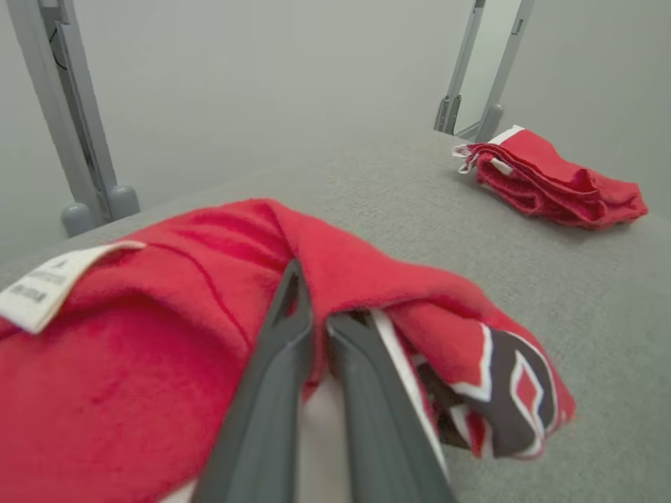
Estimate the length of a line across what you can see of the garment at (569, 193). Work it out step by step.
Real span ≈ 16.2 cm
Endpoints: (472, 144), (625, 222)
Span in pixels = √((625 − 472)² + (222 − 144)²) = 172 px
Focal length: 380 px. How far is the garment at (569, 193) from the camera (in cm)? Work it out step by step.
Distance = focal length × real span ÷ span in pixels = 380 × 16.2 ÷ 172 = 35.8 cm
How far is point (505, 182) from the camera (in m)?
0.376
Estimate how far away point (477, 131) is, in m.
1.140
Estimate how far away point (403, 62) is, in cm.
93.0
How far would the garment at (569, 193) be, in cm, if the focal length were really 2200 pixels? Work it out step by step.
Distance = focal length × real span ÷ span in pixels = 2200 × 16.2 ÷ 172 = 207.2 cm
